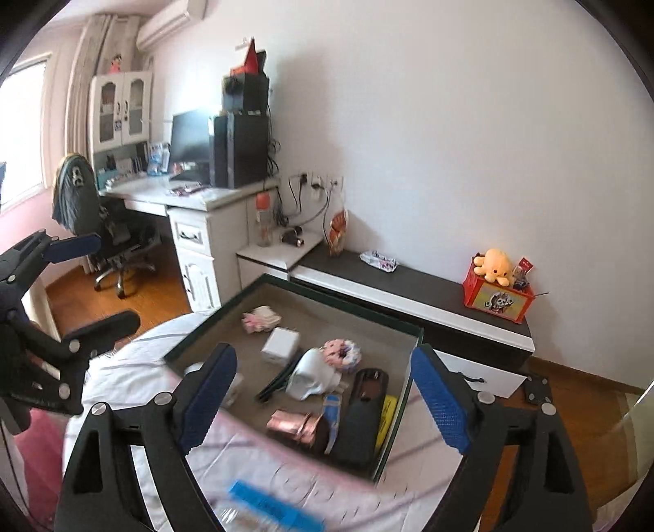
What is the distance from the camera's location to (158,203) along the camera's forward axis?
1.026 m

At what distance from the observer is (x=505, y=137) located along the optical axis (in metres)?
0.762

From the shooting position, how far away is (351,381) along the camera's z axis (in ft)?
1.051

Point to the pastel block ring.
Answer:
(342, 355)

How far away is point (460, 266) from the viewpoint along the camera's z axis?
114.1cm

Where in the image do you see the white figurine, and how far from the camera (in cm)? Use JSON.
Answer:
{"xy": [312, 375], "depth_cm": 27.6}

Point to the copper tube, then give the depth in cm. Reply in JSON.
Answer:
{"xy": [293, 426], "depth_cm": 21.7}

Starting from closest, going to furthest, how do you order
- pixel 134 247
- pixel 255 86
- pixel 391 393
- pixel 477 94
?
pixel 391 393, pixel 477 94, pixel 255 86, pixel 134 247

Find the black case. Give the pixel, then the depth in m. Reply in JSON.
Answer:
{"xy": [360, 413], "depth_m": 0.259}

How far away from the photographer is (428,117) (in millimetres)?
879

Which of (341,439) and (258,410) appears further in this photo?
(258,410)

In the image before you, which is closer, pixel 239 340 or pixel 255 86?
pixel 239 340

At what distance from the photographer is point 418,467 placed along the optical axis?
0.711ft

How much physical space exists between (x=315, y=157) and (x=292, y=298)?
1008 mm

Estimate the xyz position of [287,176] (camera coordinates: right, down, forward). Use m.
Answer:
(-0.194, -0.574, 1.301)

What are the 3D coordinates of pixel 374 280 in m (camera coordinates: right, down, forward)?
(0.237, -0.002, 1.128)

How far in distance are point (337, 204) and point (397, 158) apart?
38.9cm

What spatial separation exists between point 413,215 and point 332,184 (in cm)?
43.7

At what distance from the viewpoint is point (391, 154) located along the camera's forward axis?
1035 mm

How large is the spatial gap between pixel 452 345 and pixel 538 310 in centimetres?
66.8

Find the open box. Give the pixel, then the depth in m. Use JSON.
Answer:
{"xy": [388, 342], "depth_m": 0.377}

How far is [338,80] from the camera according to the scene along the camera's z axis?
0.937 metres
